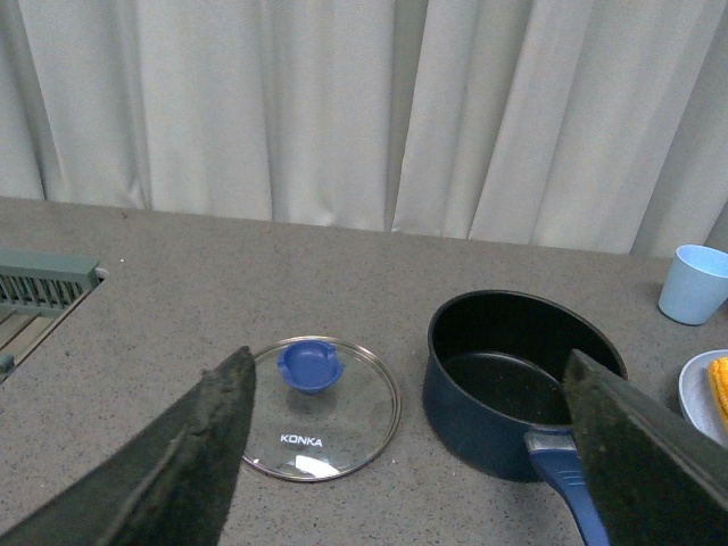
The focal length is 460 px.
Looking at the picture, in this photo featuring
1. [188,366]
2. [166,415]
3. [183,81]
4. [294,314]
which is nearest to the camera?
[166,415]

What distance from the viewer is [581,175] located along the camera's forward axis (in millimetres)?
672

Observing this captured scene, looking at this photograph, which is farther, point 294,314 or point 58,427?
point 294,314

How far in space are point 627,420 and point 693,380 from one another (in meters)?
0.51

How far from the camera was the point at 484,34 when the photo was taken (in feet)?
1.91

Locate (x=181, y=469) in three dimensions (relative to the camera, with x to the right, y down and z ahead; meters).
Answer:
(-0.027, 0.028, 0.067)

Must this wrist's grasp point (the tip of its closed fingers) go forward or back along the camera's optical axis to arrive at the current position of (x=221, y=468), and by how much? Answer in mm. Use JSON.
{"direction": "back", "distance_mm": 20}

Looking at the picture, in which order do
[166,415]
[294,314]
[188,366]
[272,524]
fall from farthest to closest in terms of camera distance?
[294,314], [188,366], [272,524], [166,415]

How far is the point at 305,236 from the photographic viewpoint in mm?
714

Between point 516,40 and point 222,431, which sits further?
point 516,40

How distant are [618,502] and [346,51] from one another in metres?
0.62

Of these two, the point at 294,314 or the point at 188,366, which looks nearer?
the point at 188,366

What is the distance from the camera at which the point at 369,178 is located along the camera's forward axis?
0.69 m

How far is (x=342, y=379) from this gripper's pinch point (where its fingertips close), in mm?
371

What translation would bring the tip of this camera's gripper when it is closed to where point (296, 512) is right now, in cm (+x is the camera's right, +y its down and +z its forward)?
(-6.2, 16.0, 24.5)

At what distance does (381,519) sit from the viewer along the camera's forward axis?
13.66 inches

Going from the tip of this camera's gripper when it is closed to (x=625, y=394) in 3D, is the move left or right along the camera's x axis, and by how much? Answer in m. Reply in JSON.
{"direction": "right", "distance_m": 0.037}

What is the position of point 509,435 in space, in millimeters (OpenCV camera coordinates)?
(110, 117, 342)

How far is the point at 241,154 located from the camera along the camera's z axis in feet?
2.25

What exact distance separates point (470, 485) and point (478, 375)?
0.409ft

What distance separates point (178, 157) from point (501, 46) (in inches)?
19.42

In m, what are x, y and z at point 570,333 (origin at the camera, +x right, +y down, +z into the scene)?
(0.204, 0.052, 0.444)

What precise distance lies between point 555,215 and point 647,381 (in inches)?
12.03

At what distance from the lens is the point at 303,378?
405 mm

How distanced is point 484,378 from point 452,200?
13.08 inches

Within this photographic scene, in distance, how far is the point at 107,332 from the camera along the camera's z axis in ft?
1.66

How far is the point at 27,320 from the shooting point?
0.59m
